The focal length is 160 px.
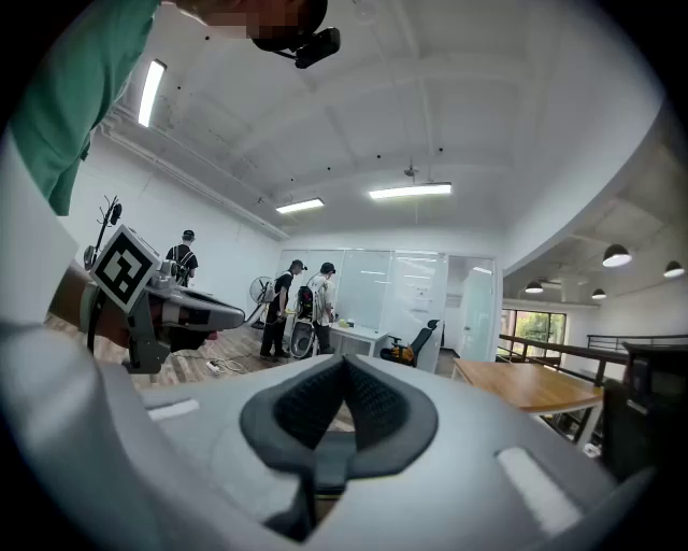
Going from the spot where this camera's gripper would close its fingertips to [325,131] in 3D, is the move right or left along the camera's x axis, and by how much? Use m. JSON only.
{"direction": "left", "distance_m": 0.348}

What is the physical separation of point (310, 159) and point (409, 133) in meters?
1.947

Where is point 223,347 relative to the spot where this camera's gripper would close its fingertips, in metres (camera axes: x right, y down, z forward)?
(-2.066, 1.197, 2.103)

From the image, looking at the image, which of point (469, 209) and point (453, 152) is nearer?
point (453, 152)

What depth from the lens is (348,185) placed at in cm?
329.9

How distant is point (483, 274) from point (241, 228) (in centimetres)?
573.3

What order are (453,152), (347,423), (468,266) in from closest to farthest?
1. (347,423)
2. (453,152)
3. (468,266)

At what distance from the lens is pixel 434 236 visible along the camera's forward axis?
3.090 meters

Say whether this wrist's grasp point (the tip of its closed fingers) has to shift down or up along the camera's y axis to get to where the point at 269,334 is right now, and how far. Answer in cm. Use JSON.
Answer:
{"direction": "down", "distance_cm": 95.5}

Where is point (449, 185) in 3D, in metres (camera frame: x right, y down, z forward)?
(1.417, -1.192, 1.831)

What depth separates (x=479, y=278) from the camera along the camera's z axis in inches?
103.92

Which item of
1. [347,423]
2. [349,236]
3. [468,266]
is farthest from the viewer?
[349,236]

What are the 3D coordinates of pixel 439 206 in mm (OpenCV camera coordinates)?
(2046, -1470, 3127)

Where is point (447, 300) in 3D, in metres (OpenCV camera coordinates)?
(2.033, 0.555, 2.905)

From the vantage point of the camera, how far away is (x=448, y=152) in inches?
81.26

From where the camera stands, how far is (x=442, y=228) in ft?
10.006

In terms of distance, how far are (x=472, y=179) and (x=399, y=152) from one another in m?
1.457

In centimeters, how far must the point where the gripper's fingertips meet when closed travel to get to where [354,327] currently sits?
293.4

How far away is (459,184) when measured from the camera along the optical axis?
8.258ft

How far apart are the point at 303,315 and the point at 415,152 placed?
322.6 centimetres

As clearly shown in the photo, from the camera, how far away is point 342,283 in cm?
367.5

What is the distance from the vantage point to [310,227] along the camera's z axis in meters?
4.550

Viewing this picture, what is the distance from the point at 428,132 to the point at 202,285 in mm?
5251

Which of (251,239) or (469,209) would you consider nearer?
(469,209)

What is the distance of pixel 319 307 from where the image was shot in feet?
6.775

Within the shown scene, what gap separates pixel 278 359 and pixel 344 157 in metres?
3.866

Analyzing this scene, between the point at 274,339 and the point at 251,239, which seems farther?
the point at 251,239
